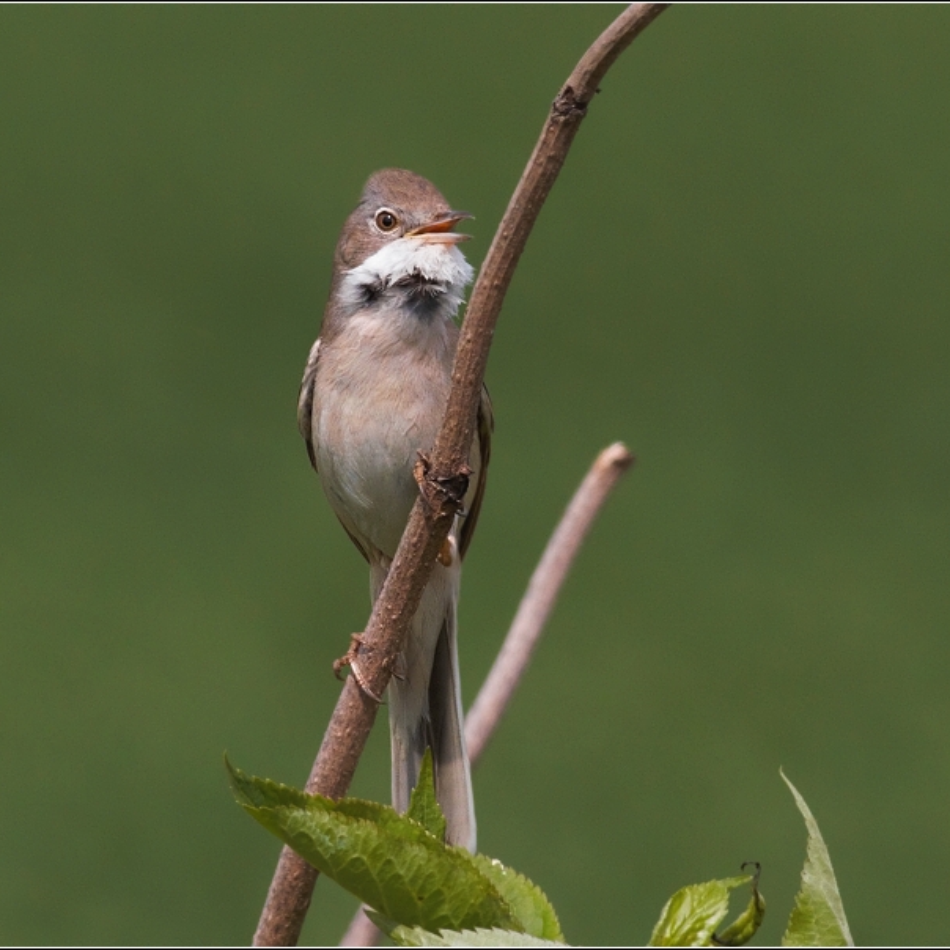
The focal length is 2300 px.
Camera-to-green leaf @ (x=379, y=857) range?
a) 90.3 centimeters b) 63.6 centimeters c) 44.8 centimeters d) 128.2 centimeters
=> c
